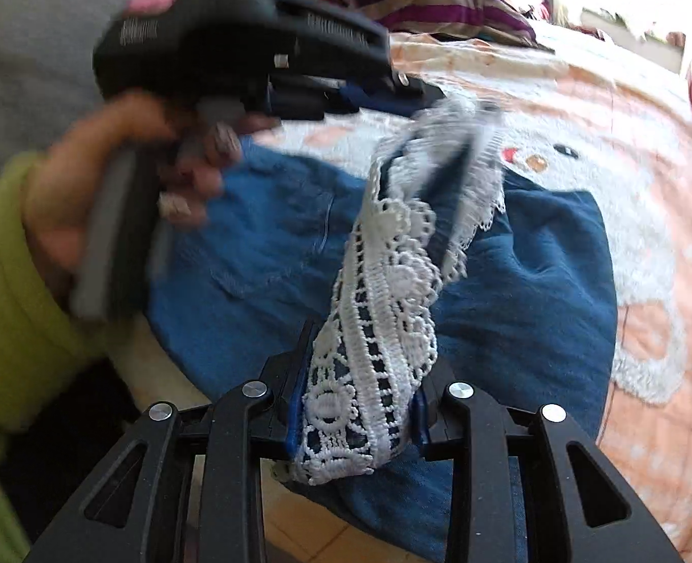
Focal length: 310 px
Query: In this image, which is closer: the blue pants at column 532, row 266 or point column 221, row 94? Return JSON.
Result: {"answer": "point column 221, row 94"}
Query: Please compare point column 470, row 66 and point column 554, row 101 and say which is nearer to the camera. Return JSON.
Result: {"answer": "point column 554, row 101"}
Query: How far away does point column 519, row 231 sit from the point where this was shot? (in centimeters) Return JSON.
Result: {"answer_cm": 16.9}
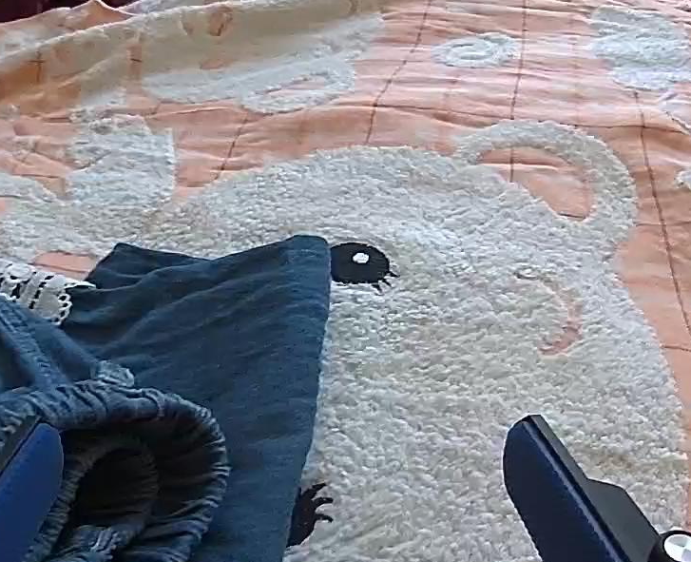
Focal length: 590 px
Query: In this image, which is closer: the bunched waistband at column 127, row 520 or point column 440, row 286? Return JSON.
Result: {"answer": "bunched waistband at column 127, row 520"}
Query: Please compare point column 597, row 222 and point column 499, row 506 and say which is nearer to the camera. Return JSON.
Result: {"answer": "point column 499, row 506"}
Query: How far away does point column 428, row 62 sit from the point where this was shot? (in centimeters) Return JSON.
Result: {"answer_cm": 38.5}
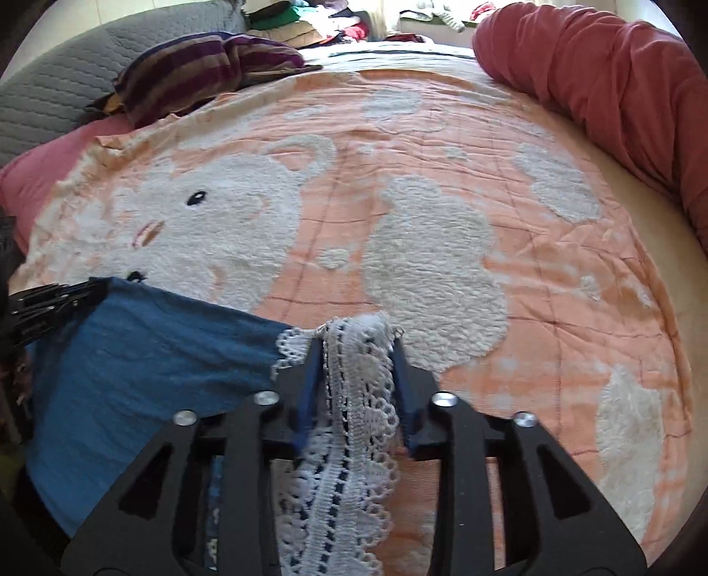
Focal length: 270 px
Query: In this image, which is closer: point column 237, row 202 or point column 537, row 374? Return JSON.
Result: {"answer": "point column 537, row 374"}
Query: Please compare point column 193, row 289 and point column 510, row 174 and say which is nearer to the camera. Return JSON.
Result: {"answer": "point column 193, row 289"}
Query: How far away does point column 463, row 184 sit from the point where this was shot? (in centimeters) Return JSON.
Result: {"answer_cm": 21.0}
